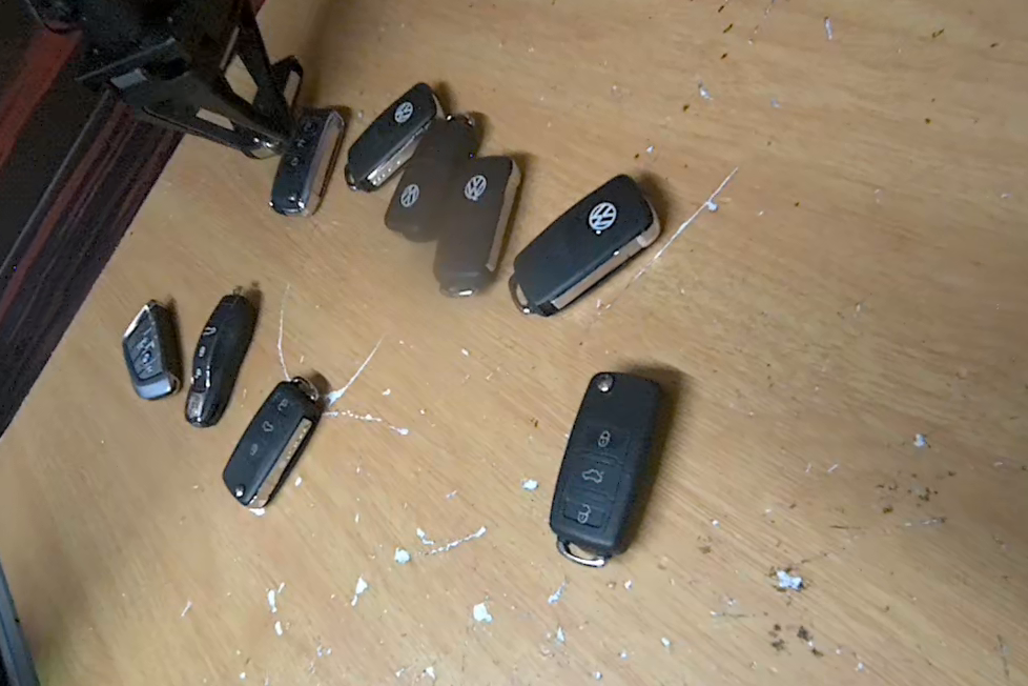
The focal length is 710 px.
**Looking at this picture, how long is the silver-and-black car key near x=609, y=226 (mm)? Roughly is fine. Just the number.**
68

**In the real world, how wide is the silver-and-black car key near x=609, y=226 (mm)? Roughly is fine. Just the number.**
35

**Could you tell me how far apart the black VW-badged car key near x=377, y=156 and the silver-and-black car key near x=609, y=226 really are (mm)? Roughly is fine. Just the number.**
166

